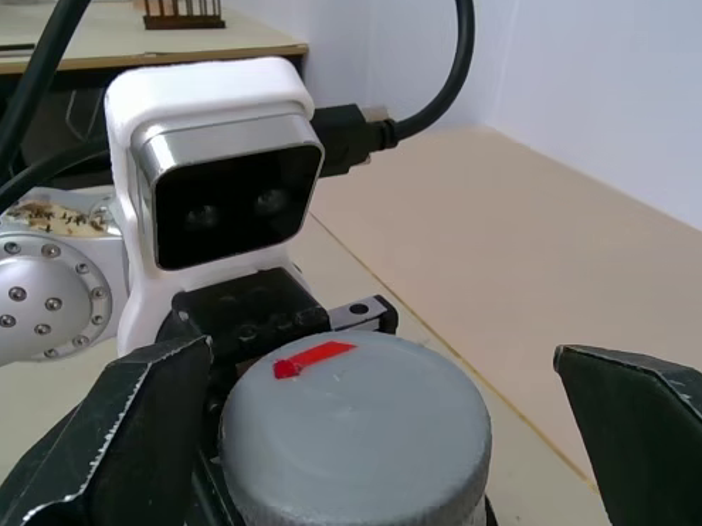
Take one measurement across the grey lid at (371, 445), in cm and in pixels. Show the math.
Actual size ~ 4.6 cm
Edges: (223, 463), (489, 431)
Size in pixels = sqrt((489 - 223)**2 + (463 - 431)**2) = 268 px
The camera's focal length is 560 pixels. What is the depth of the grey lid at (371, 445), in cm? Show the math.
Distance from the camera = focal length * actual size / size in pixels = 560 * 4.6 / 268 = 9.6 cm
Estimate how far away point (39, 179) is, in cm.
15.3
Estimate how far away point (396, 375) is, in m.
0.110
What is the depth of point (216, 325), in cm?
14.2
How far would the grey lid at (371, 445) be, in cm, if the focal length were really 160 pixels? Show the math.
Distance from the camera = focal length * actual size / size in pixels = 160 * 4.6 / 268 = 2.7 cm
